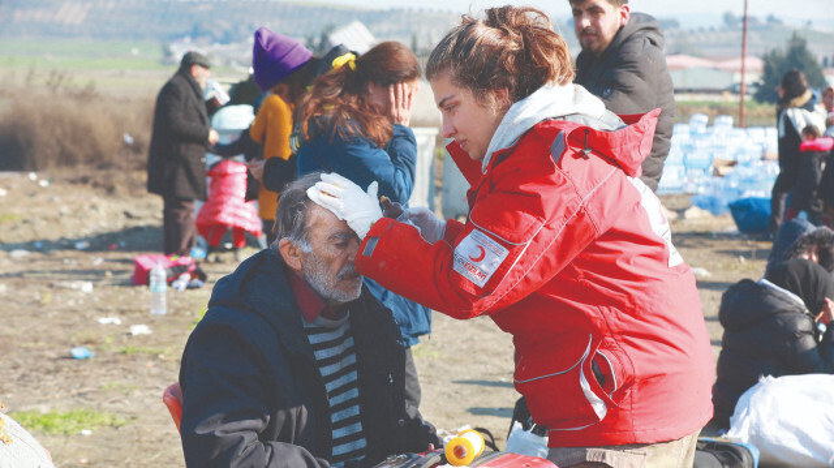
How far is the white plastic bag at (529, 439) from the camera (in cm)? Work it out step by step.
Edge pixels: (506, 442), (548, 450)
Real span ≈ 16.6 cm
Span in the image = √((548 − 506)² + (450 − 442)²) = 43 px
Focal length ≈ 970 px
Distance from the camera = focal length × real span / span in the image = 970 × 16.6 / 43 = 374.5 cm
